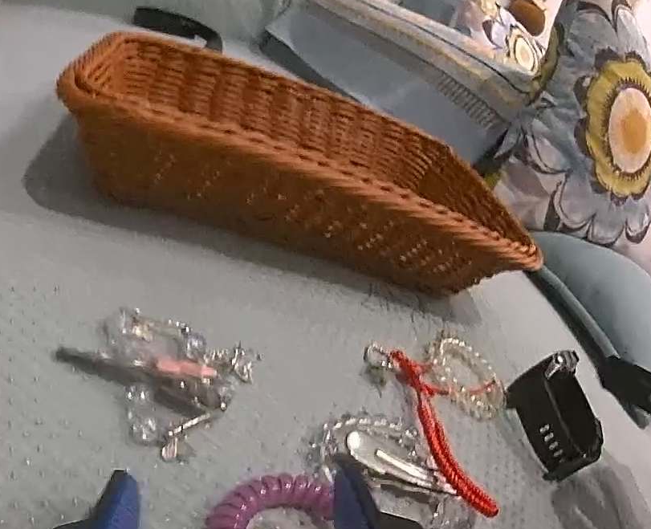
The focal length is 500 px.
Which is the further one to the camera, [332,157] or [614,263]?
[614,263]

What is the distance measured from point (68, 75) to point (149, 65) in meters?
0.150

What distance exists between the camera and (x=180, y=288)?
0.211 metres

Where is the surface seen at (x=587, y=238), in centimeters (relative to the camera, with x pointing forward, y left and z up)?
(57.1, -33.8, 4.7)

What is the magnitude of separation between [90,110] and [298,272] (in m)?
0.135

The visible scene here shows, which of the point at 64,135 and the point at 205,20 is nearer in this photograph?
the point at 64,135

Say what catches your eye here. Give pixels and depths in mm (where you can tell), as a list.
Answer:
- wicker basket (287,164): 217 mm
- black watch (558,421): 223 mm
- purple coil band (241,507)
- black strap (179,24): 914 mm
- red cord (439,445)
- bead bracelet (468,374)

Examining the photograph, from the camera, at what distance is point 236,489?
138mm

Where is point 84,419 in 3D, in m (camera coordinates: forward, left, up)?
(0.136, 0.076, -0.047)

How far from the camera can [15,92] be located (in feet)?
1.063

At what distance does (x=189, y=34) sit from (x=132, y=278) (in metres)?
0.894

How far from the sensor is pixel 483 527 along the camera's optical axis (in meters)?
0.177

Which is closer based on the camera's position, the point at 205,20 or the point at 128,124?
the point at 128,124

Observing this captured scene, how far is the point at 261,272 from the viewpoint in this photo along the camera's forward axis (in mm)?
249

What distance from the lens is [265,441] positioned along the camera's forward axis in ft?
0.537

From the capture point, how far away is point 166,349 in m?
0.177

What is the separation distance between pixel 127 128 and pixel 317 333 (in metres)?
0.127

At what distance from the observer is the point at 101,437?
13.4 cm
